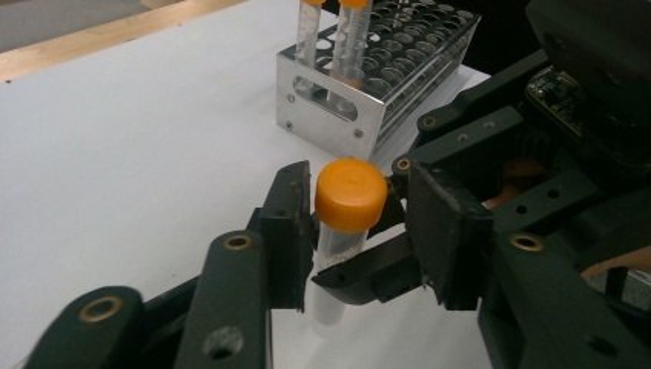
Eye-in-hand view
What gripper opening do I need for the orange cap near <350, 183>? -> 0.8 in wide.
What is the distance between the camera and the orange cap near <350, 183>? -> The orange cap near <350, 183> sits about 3.8 in away.
